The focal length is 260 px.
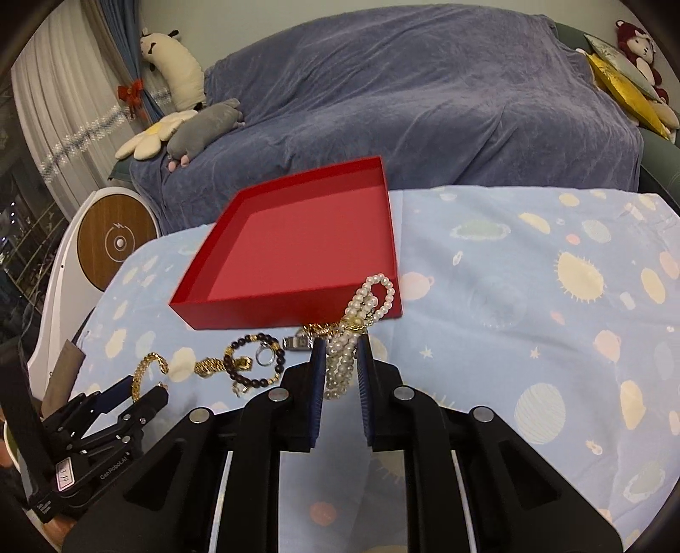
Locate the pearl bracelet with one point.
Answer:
[353, 336]

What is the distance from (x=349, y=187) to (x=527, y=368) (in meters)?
0.34

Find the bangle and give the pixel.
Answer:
(149, 370)

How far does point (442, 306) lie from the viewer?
8.61 inches

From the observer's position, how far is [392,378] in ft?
0.30

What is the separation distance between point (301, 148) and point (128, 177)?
922mm

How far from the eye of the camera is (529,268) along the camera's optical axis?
21.2 centimetres

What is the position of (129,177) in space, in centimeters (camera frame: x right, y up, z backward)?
(-103.1, 48.4, -90.4)

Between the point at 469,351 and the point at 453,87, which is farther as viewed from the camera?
the point at 453,87

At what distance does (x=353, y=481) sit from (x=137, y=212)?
1.31m

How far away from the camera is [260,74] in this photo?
1.07 m

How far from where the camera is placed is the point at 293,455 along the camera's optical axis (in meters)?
0.16

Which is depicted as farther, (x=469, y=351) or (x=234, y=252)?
(x=234, y=252)

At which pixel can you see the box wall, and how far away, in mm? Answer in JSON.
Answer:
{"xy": [276, 313], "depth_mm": 233}

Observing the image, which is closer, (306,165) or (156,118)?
(306,165)

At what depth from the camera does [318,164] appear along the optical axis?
791mm

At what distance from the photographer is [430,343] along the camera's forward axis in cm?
20.0

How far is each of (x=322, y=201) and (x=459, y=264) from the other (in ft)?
0.77

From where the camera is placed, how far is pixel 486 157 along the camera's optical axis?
0.64 m

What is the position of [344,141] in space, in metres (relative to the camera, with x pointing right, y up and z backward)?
(0.013, 0.414, -0.731)
